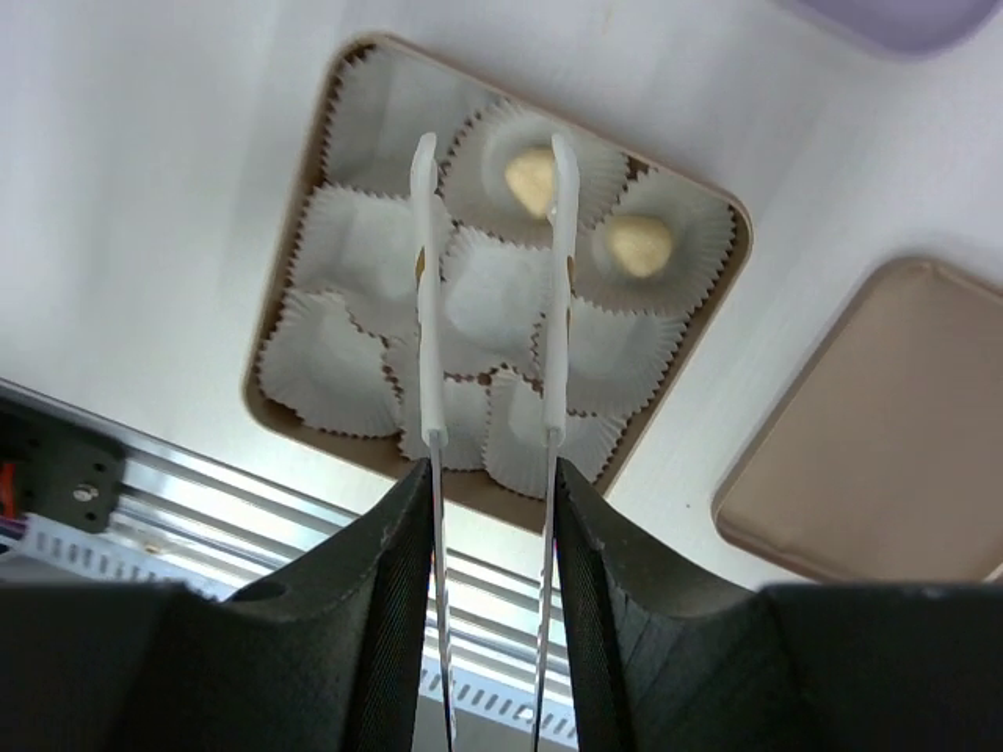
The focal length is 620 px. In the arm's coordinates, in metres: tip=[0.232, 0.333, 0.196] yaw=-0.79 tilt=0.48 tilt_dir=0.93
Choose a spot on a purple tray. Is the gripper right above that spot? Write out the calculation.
Purple tray: pixel (906, 27)
Spot straight below the gripper: (519, 284)
Offset right in the image ≈ 0.165 m
Offset up in the image ≈ 0.115 m
Image right, in the arm's axes = (cos(yaw), sin(yaw)) = (cos(-0.79), sin(-0.79)) = (0.704, -0.710)
Image up, in the arm's axes = (-sin(yaw), cos(yaw)) = (0.710, 0.704)
Move = offset right · image right + offset up · image up = 0.165 · (0.704, -0.710) + 0.115 · (0.710, 0.704) = (0.198, -0.036) m
Goal = tip + move = (0.232, 0.333) + (0.198, -0.036) = (0.430, 0.297) m
Distance to move = √(0.198² + (-0.036)²) = 0.201 m
Lined up (within 0.02 m)? 0.201 ≥ 0.02, so no
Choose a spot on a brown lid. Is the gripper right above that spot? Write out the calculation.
Brown lid: pixel (869, 478)
Spot straight below the gripper: (519, 284)
Offset right in the image ≈ 0.203 m
Offset up in the image ≈ -0.113 m
Image right, in the arm's axes = (cos(yaw), sin(yaw)) = (cos(-0.79), sin(-0.79)) = (0.704, -0.710)
Image up, in the arm's axes = (-sin(yaw), cos(yaw)) = (0.710, 0.704)
Move = offset right · image right + offset up · image up = 0.203 · (0.704, -0.710) + (-0.113) · (0.710, 0.704) = (0.063, -0.224) m
Goal = tip + move = (0.232, 0.333) + (0.063, -0.224) = (0.295, 0.109) m
Distance to move = √(0.063² + (-0.224)²) = 0.233 m
Lined up (within 0.02 m)? 0.233 ≥ 0.02, so no
